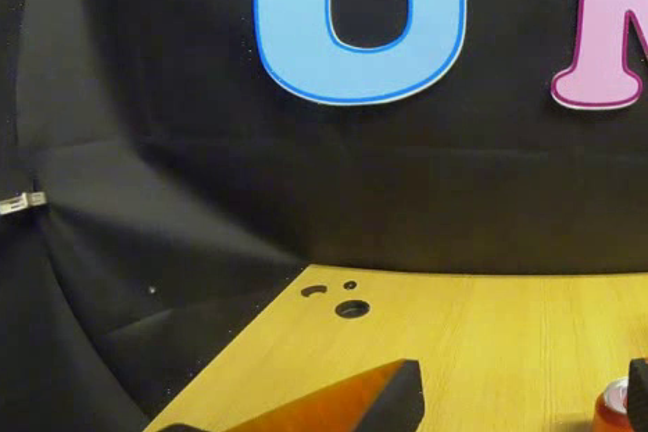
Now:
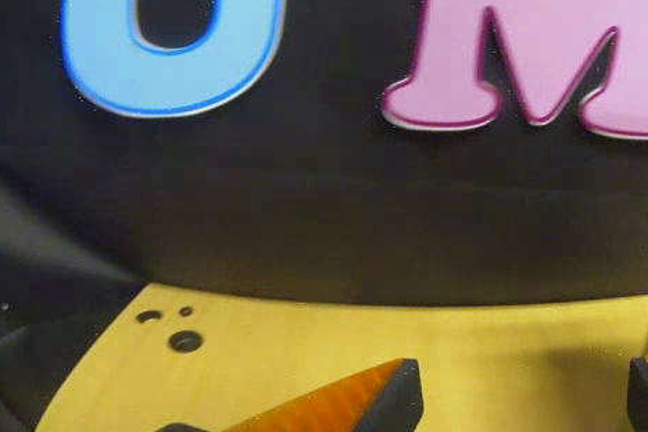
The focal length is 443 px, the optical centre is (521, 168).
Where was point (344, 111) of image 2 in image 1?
[514, 96]
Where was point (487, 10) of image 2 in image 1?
[628, 13]
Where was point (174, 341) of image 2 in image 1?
[340, 309]
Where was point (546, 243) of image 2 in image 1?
out of view
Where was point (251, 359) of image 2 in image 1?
[416, 322]
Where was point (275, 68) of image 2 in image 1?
[459, 62]
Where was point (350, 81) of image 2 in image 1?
[518, 70]
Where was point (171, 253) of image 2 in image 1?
[336, 232]
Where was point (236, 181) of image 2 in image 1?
[418, 158]
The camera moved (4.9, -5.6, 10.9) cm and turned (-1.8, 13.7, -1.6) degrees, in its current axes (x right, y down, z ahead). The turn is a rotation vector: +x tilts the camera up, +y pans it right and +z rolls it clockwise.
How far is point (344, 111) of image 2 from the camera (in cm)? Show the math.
Match in image 1: (514, 96)
Lens distortion: too large to triangulate
Depth by eye ≈ 43.1 cm
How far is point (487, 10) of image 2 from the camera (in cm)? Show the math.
Match in image 1: (628, 13)
Lens distortion: too large to triangulate
Depth by eye ≈ 42.4 cm
